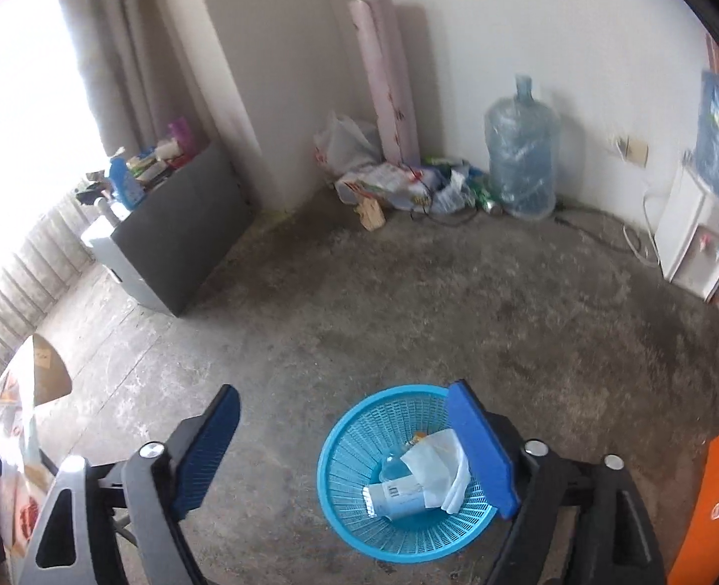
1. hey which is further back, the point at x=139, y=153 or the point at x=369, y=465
the point at x=139, y=153
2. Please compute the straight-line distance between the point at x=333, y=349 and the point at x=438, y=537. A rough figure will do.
51 centimetres
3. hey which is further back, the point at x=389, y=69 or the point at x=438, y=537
the point at x=389, y=69
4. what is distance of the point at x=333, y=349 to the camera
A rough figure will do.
76 centimetres
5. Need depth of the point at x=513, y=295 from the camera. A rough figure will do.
76 centimetres
